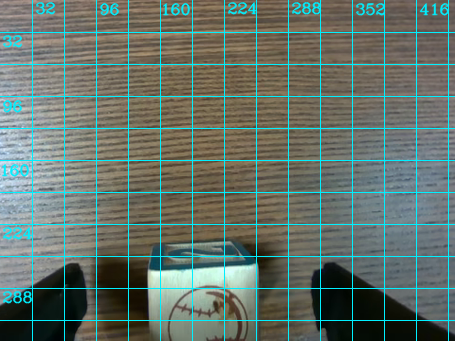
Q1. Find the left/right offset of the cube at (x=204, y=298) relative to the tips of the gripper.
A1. Approximately 0.1 centimeters to the right.

